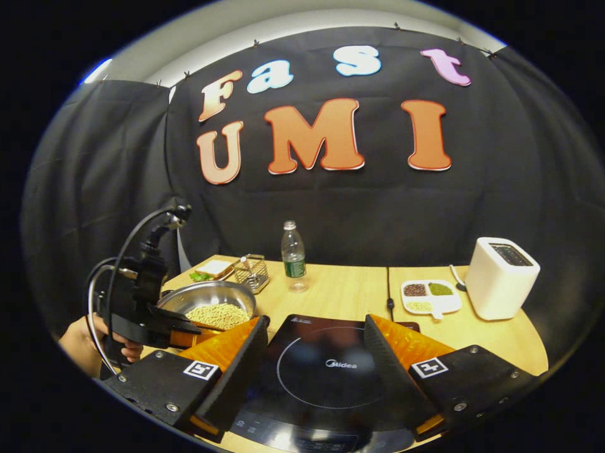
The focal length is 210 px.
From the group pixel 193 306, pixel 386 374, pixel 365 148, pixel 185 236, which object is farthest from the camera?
pixel 185 236

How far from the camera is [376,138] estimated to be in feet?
1.80

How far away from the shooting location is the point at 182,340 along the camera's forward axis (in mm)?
210

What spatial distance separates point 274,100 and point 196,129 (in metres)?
0.40

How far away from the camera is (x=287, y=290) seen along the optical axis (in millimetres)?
583

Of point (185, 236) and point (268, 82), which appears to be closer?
point (268, 82)

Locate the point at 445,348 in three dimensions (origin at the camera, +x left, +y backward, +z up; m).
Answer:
(-0.079, -0.071, -0.078)

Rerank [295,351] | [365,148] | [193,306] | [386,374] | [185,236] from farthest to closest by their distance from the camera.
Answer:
[185,236] → [365,148] → [193,306] → [295,351] → [386,374]

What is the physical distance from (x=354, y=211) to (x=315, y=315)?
0.39m

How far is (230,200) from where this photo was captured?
783mm

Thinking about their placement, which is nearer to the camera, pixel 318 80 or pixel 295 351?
pixel 295 351

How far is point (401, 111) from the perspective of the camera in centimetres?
49.0

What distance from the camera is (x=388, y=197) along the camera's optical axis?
596mm

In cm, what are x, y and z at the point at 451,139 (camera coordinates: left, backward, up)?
(-47.6, -46.2, 32.9)

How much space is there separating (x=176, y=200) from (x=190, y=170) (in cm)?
18.4

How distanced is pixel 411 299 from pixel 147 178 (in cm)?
119.4

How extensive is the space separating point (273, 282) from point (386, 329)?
0.55 metres

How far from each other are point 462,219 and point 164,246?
1309mm

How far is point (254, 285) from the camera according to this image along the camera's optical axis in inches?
22.50

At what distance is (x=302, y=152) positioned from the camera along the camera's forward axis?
639 millimetres

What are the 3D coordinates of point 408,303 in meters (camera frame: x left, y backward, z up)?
(-0.260, -0.414, -0.216)

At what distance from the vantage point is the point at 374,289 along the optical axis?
0.52 m
